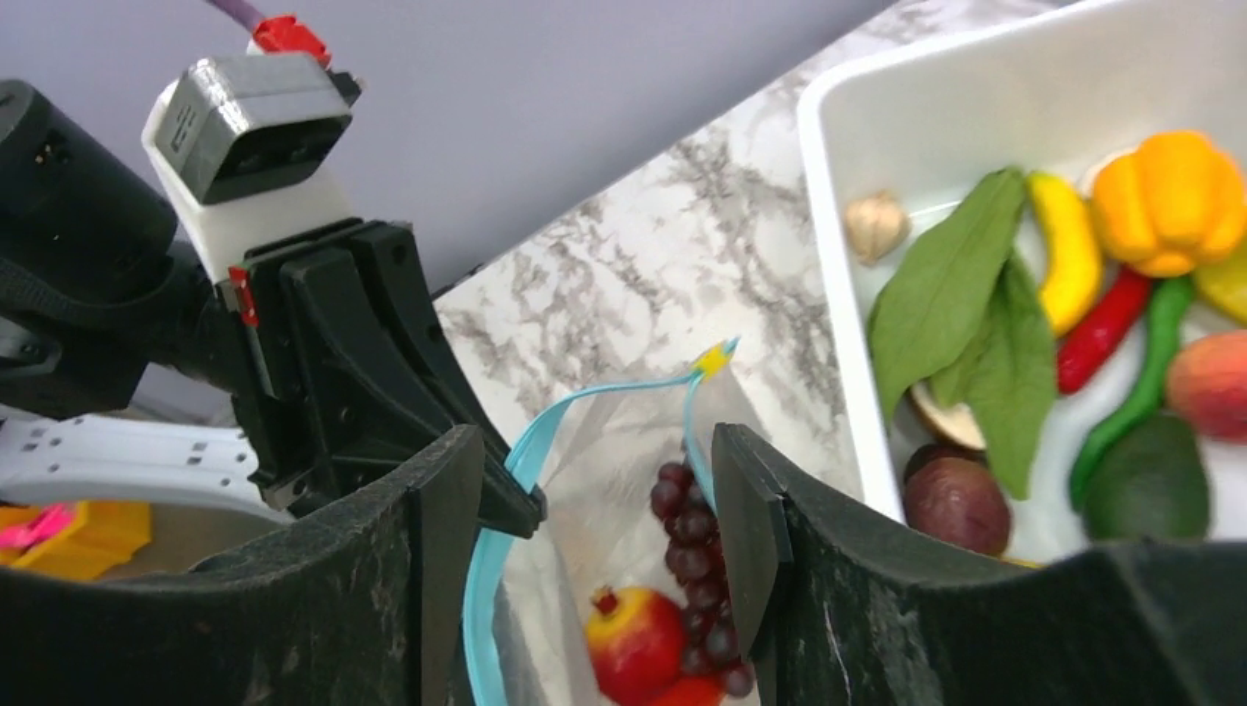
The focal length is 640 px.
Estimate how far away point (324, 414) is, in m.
0.226
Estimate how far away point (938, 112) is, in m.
0.468
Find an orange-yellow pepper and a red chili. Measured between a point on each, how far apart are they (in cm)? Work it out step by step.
Orange-yellow pepper: at (1166, 190), depth ≈ 38.5 cm
Red chili: at (1102, 330), depth ≈ 41.4 cm
Gap across the image ≈ 8.6 cm
Depth gap = 41.4 − 38.5 = 2.9 cm
Straight-line distance = √(gap across the image² + depth gap²) = √(8.6² + 2.9²) = 9.1 cm
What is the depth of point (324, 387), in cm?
22.2
